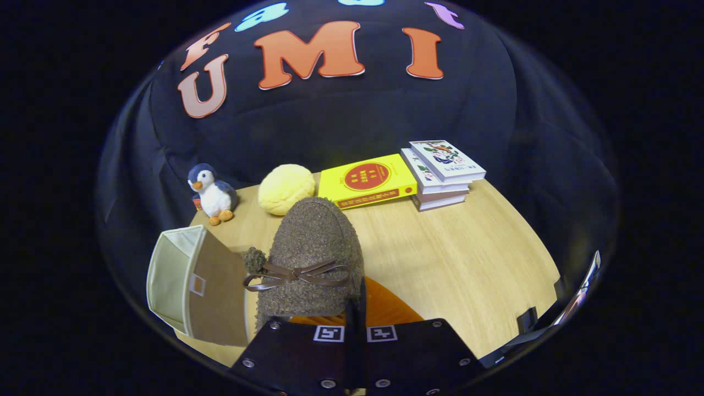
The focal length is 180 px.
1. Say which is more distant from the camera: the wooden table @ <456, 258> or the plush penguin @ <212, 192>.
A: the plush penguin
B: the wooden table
A
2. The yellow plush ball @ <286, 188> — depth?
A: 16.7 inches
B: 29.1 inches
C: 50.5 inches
A
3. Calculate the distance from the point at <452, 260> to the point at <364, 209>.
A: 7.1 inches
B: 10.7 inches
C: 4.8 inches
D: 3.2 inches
B
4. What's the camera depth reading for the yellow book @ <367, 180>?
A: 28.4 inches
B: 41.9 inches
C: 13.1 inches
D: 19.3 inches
D
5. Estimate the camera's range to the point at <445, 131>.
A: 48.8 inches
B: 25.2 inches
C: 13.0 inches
B
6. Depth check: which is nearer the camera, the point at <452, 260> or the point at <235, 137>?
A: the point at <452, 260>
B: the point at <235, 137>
A
